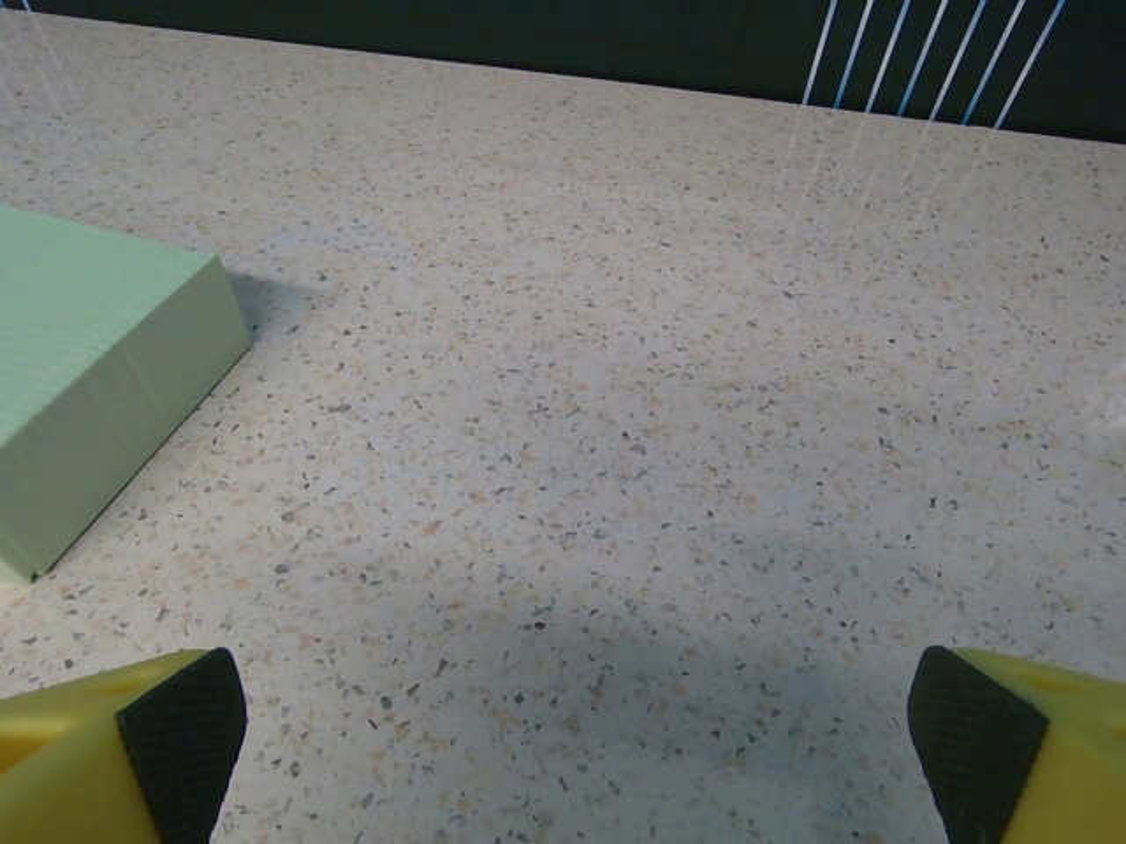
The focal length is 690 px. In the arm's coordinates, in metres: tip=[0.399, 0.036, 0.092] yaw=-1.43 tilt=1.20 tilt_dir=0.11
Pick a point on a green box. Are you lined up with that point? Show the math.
Green box: pixel (124, 326)
Where the gripper would land if lowered vertically: (555, 828)
Error right in the image ≈ -0.130 m
Error up in the image ≈ 0.121 m
Image right, in the arm's axes = (cos(yaw), sin(yaw)) = (cos(-1.43), sin(-1.43)) = (0.140, -0.990)
Image up, in the arm's axes = (-sin(yaw), cos(yaw)) = (0.990, 0.140)
Move = error right * image right + error up * image up = -0.130 * (0.140, -0.990) + 0.121 * (0.990, 0.140) = (0.102, 0.146) m
Goal = tip + move = (0.399, 0.036) + (0.102, 0.146) = (0.501, 0.182) m
Distance to move = sqrt(0.102^2 + 0.146^2) = 0.178 m
Lined up (within 0.02 m)? 0.178 >= 0.02, so no
